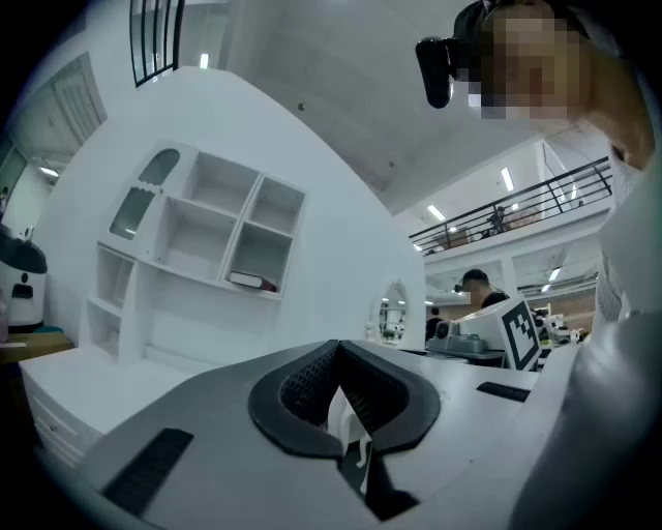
### i need the depth for the point at (x=440, y=183)
A rough figure will do. Don't use digits.
Three hundred four centimetres

### Depth reading at the point at (x=236, y=349)? A rough figure will do. Don't use digits.
Seventy-four centimetres

### Estimate depth: the point at (x=457, y=275). A rough figure will do. Don't use digits.
Three hundred twenty-four centimetres

### For this image, determine the depth of the point at (x=469, y=175). A rough figure will do. Don't use digits.
Two hundred sixty-five centimetres

